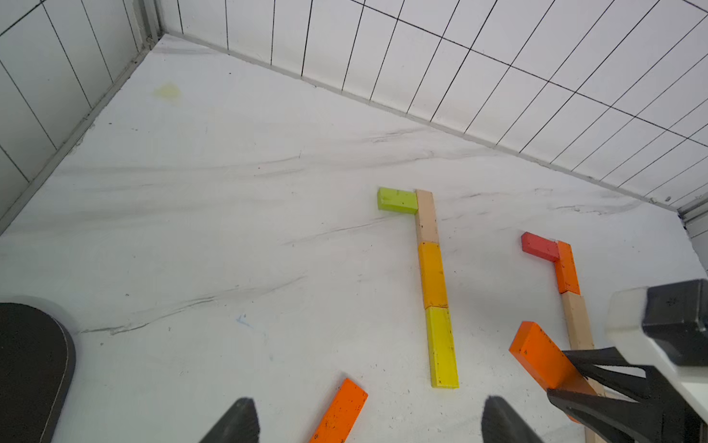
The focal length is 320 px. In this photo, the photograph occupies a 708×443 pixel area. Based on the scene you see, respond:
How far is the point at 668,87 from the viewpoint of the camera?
537 mm

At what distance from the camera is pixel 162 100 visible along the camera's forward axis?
47.1 centimetres

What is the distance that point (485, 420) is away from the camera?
0.09 m

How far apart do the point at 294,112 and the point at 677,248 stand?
2.633 feet

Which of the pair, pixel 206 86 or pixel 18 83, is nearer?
pixel 18 83

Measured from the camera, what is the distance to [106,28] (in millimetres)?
476

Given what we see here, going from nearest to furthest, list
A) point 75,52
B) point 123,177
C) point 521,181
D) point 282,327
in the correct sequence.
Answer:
1. point 282,327
2. point 123,177
3. point 75,52
4. point 521,181

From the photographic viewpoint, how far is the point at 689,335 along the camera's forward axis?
5.90 inches

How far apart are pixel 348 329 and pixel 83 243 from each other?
29.9 cm

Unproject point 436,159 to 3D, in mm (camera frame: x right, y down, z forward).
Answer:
(147, -102, 570)

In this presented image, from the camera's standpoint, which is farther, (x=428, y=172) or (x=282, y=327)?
(x=428, y=172)

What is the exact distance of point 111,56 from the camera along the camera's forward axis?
500 mm

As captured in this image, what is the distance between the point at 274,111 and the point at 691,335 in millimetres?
512

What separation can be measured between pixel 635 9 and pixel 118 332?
0.76 metres

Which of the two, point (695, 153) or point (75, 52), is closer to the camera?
point (75, 52)

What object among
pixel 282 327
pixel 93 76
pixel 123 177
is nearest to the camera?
pixel 282 327

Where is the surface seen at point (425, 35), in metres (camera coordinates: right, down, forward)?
(0.116, -0.280, 0.526)

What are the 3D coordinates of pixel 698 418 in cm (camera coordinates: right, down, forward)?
(20.4, 10.9, 18.4)

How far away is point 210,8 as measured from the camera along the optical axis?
21.20 inches

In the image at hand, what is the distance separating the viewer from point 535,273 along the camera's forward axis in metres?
0.51

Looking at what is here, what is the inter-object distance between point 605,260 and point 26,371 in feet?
2.57

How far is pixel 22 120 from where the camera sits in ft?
1.25

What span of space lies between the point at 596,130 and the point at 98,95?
2.784ft
